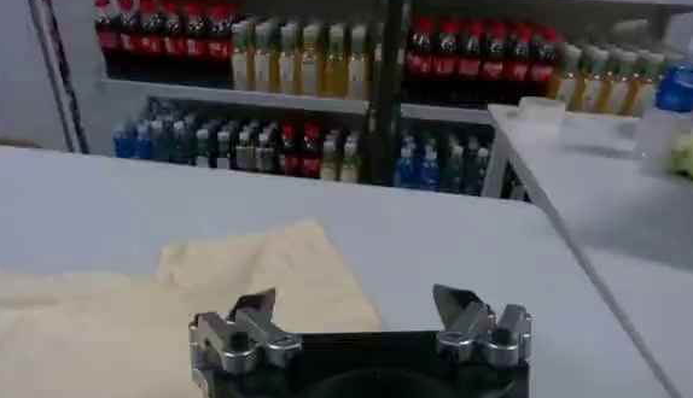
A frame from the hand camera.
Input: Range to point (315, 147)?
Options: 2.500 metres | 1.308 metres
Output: 1.308 metres
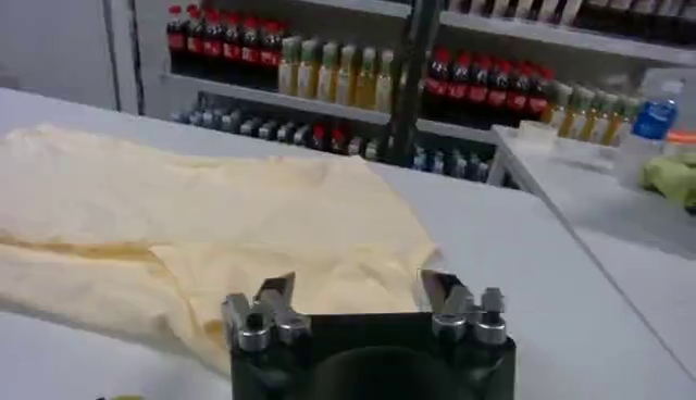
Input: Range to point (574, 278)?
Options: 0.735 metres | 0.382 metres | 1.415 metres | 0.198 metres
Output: 0.382 metres
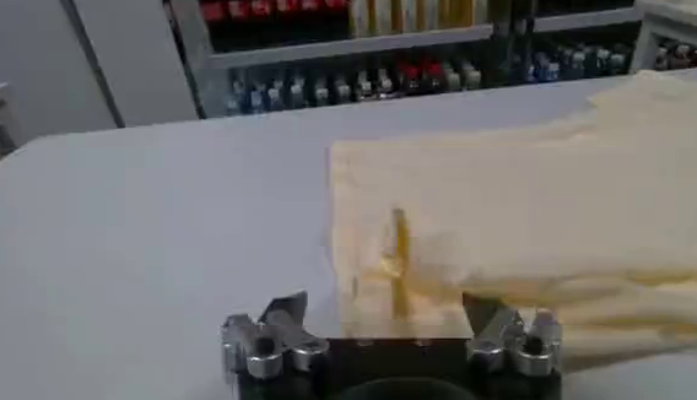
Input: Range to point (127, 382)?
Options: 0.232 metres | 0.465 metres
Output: 0.232 metres
